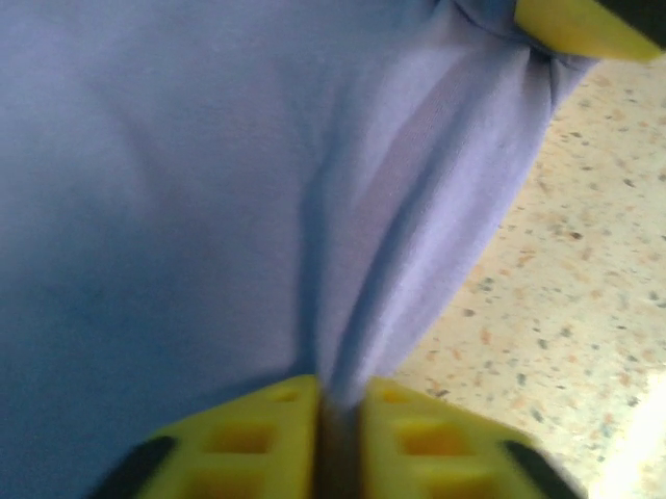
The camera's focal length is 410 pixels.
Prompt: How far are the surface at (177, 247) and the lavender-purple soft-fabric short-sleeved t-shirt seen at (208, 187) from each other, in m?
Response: 0.018 m

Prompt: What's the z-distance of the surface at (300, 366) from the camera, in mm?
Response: 94 mm

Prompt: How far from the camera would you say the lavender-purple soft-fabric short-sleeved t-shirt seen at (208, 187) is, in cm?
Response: 10.9 cm

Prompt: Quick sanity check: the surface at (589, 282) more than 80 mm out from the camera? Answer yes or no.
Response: Yes

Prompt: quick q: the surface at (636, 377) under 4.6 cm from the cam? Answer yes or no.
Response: No

